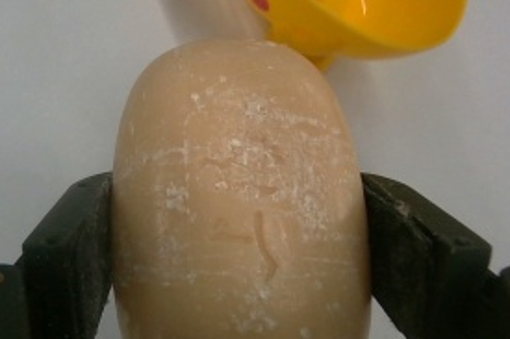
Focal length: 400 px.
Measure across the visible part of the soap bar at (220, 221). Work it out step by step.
Actual span ≈ 5.0 cm
Endpoints: (114, 221), (364, 221)
Span in pixels = 364 - 114 = 250 px
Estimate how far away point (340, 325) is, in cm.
7.2
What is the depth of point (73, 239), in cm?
6.6
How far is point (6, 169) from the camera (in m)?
0.15
